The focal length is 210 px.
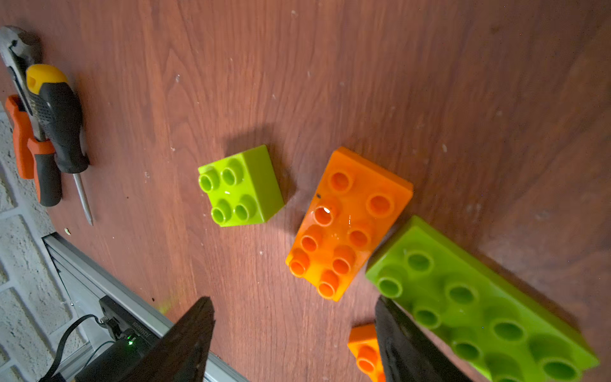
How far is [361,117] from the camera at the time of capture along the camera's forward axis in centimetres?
8.4

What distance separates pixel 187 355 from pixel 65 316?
65.2 cm

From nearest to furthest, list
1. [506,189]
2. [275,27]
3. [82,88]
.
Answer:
[506,189] < [275,27] < [82,88]

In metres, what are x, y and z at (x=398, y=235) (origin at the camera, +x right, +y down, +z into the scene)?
(0.040, 0.017, 0.083)

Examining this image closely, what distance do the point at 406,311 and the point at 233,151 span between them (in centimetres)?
10.9

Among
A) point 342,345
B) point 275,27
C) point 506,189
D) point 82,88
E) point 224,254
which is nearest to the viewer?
point 506,189

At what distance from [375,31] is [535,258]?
0.09 m

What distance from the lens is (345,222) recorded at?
0.09m

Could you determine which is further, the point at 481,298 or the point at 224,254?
the point at 224,254

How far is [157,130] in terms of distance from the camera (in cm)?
15.0

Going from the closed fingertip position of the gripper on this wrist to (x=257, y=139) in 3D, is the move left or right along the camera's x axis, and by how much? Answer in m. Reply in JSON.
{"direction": "left", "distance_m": 0.021}

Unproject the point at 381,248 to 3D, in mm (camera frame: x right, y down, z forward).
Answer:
(36, 24, 90)

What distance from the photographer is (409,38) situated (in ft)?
0.23

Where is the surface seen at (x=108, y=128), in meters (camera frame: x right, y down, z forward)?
(-0.157, -0.046, 0.179)

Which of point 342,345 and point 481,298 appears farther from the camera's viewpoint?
point 342,345

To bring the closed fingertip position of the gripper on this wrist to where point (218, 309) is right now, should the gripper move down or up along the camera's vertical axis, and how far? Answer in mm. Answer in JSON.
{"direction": "down", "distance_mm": 47}

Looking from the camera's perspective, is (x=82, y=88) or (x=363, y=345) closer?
(x=363, y=345)

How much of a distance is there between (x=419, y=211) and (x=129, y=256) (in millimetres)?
287

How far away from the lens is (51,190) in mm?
254

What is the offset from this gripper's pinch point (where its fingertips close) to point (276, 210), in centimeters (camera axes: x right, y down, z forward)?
(-1.0, -4.0, 1.2)

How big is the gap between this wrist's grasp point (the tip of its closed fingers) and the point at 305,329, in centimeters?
5.4

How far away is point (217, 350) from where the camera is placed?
0.681 feet

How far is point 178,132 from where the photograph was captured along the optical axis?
0.460 ft

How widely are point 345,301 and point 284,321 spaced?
0.178 ft

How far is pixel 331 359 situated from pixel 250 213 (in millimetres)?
106

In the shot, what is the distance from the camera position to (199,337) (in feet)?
0.27

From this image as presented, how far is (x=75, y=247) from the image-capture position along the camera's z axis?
356 mm
